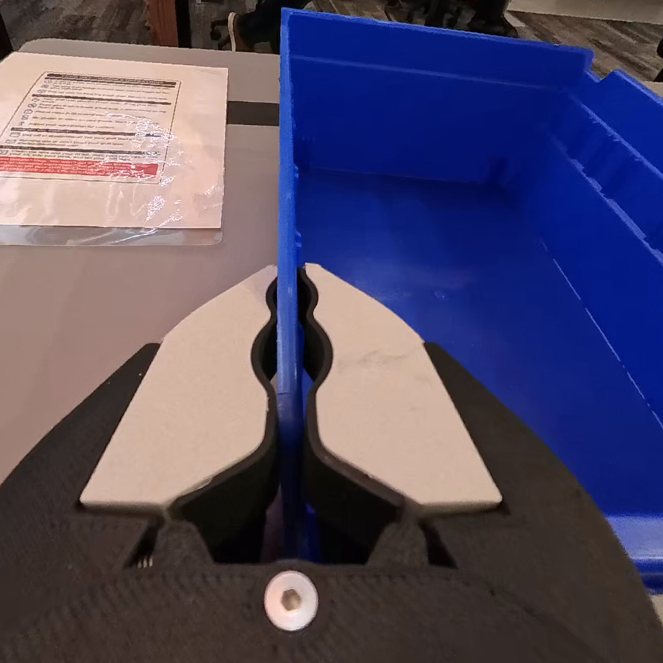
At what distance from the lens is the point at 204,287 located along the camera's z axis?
0.239 metres

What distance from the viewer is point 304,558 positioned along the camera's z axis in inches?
4.36

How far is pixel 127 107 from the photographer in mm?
350

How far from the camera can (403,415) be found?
0.079 m

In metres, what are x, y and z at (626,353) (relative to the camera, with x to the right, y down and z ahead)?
(0.157, 0.010, 0.249)

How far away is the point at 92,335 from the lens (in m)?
0.206

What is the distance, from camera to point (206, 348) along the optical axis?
90 mm

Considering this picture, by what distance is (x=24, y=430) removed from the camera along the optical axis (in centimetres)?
17.3

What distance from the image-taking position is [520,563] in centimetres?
6.1

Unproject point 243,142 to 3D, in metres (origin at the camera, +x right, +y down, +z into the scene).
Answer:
(-0.077, -0.161, 0.346)

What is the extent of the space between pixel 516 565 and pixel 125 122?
39.8 cm

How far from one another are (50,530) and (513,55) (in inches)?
13.83

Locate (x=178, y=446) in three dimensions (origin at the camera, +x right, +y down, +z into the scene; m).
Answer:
(-0.026, 0.019, 0.070)

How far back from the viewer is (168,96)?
37.4 cm
